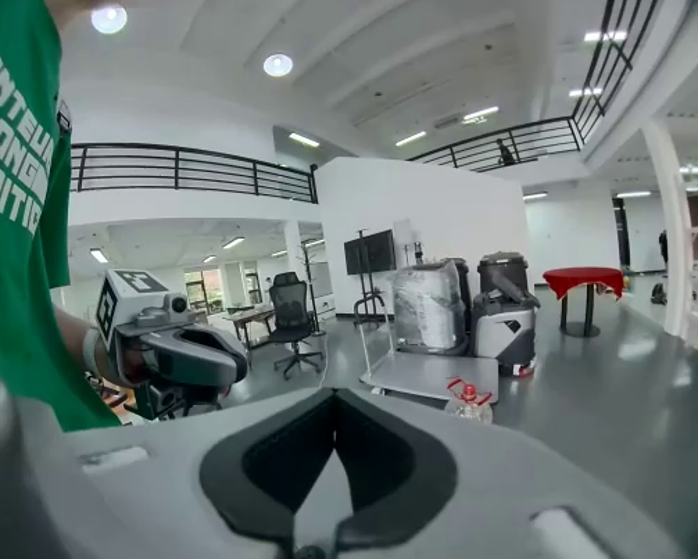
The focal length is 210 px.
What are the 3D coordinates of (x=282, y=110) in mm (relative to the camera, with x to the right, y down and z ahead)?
(-1537, -4077, 4144)

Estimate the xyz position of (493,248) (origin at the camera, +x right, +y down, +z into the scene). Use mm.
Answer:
(2161, -469, 2826)

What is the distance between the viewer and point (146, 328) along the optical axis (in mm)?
155

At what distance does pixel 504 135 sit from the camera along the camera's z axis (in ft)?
11.537

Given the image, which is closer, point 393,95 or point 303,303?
point 303,303

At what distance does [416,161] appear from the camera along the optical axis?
4691mm

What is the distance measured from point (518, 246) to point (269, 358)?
396.4 centimetres

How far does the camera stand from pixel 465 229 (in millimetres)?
3025

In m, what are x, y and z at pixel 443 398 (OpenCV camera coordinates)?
(0.655, 0.809, 1.260)

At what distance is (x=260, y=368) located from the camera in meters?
2.509

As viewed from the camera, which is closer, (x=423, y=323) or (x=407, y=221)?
(x=423, y=323)

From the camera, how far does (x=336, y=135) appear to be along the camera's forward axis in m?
5.572

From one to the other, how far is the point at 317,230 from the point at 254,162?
2510mm

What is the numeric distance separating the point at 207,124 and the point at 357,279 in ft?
13.835

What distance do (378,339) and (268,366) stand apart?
1614 mm

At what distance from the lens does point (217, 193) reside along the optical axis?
2903 mm

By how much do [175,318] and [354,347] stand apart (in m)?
2.809

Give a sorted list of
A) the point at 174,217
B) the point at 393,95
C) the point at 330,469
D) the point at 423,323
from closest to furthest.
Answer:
1. the point at 330,469
2. the point at 423,323
3. the point at 174,217
4. the point at 393,95

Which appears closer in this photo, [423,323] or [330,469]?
[330,469]

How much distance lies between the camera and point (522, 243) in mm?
2562

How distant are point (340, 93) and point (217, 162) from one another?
415.3cm

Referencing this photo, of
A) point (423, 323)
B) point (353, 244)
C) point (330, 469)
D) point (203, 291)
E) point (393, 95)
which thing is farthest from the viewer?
point (203, 291)

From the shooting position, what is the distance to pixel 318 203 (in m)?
4.786
